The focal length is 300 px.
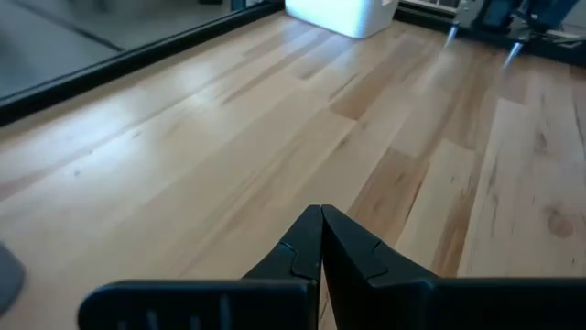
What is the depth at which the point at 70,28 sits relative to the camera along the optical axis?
258.0 centimetres

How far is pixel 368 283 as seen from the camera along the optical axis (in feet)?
0.188

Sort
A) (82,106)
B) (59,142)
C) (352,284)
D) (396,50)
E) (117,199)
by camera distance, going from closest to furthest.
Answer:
(352,284) < (117,199) < (59,142) < (82,106) < (396,50)

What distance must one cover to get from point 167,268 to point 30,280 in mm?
82

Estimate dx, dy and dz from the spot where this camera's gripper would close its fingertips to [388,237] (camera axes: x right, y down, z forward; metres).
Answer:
(0.061, 0.034, 0.117)

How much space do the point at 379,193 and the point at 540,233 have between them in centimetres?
13.1

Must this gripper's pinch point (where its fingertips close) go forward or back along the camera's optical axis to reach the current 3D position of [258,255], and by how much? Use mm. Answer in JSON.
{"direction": "forward", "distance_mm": 99}

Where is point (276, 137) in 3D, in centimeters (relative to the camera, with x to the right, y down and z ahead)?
(-1.8, -3.0, 30.2)

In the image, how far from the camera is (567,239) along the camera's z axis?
236 millimetres

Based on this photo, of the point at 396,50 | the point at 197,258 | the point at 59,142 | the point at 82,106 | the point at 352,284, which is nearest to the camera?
the point at 352,284

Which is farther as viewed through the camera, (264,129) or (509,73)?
(509,73)

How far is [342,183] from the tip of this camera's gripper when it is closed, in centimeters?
15.7

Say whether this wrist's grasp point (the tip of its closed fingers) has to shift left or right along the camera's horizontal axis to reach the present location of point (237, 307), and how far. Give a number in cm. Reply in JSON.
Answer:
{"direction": "left", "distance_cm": 1.7}

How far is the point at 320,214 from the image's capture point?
0.094 meters

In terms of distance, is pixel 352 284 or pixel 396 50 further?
pixel 396 50

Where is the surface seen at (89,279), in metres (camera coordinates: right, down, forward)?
(-0.132, 0.071, 0.188)

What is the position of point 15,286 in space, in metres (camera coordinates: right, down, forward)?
(-0.171, 0.073, 0.180)

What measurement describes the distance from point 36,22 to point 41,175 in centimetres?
342.3

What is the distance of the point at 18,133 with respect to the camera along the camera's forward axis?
0.281 m

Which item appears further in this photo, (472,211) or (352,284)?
(472,211)

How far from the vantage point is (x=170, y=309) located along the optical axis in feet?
0.113

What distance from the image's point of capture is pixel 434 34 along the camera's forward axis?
553mm

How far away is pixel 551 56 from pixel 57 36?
10.659ft

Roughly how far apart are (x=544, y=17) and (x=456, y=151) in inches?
15.88

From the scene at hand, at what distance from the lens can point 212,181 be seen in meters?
0.254

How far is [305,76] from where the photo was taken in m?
0.400

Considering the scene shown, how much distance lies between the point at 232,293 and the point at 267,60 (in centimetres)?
43.1
